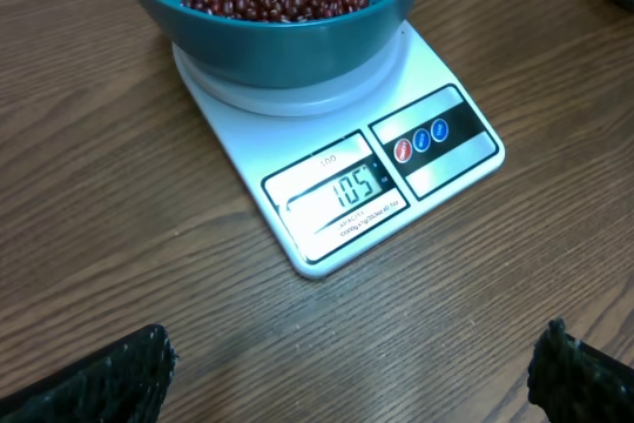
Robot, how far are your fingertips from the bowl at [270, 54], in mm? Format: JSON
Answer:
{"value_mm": 129}
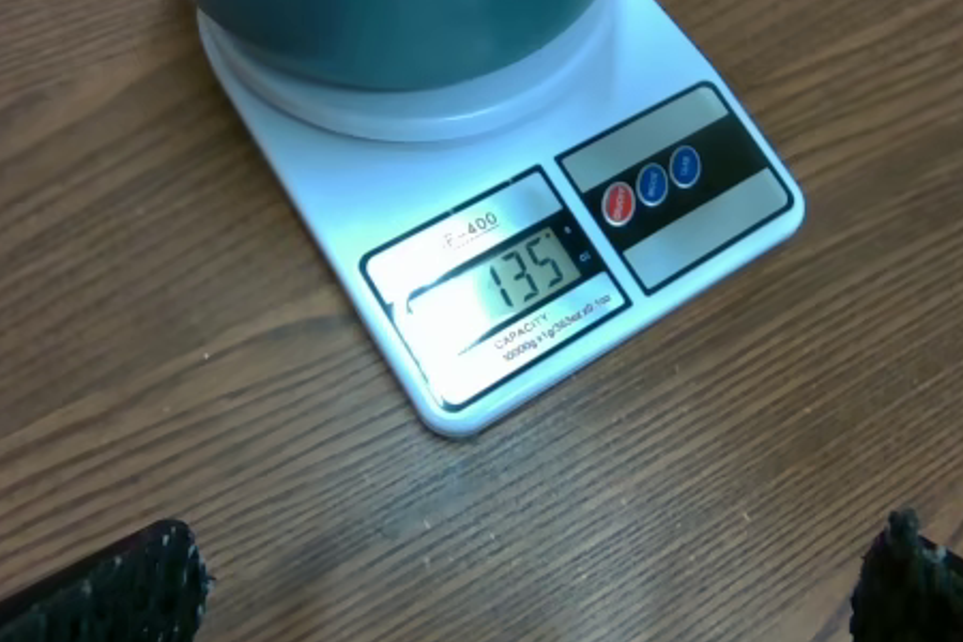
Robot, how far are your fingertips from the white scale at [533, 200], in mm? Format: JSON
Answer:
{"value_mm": 149}
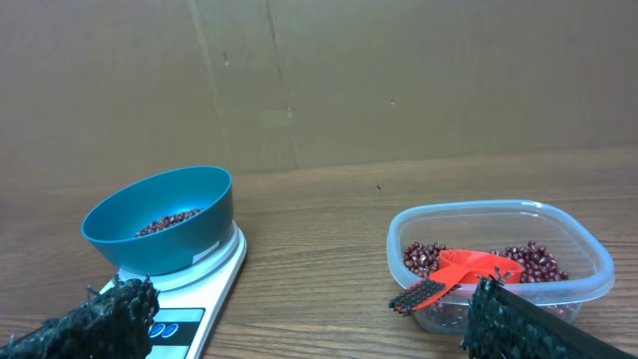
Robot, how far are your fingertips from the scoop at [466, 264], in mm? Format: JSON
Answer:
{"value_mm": 215}
